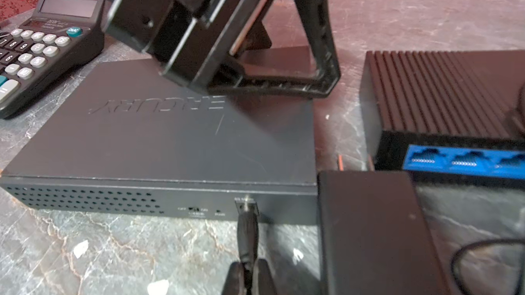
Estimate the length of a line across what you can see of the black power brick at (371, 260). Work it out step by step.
Actual size: about 3.4 cm
Edge pixels: (321, 263), (437, 257)
Size in pixels = sqrt((437 - 321)^2 + (263 - 257)^2) = 116 px
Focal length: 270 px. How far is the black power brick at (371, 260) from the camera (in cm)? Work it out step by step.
Distance from the camera = focal length * actual size / size in pixels = 270 * 3.4 / 116 = 7.9 cm
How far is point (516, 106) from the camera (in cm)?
10.5
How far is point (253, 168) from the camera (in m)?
0.112
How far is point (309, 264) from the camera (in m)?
0.108
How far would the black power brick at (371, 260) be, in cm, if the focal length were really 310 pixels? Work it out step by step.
Distance from the camera = focal length * actual size / size in pixels = 310 * 3.4 / 116 = 9.1 cm
